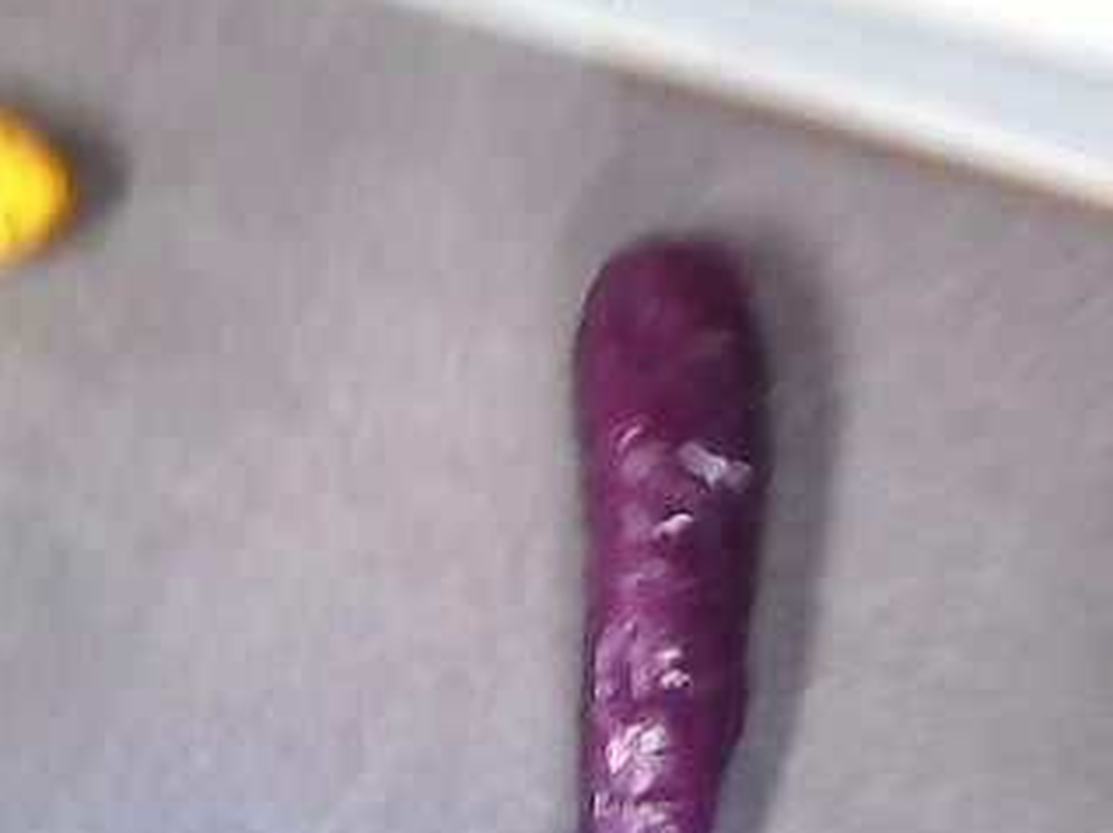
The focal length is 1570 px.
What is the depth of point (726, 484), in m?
0.31
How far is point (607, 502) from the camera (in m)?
0.31
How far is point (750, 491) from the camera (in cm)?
31.4
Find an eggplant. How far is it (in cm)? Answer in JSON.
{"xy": [670, 337], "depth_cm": 31.2}
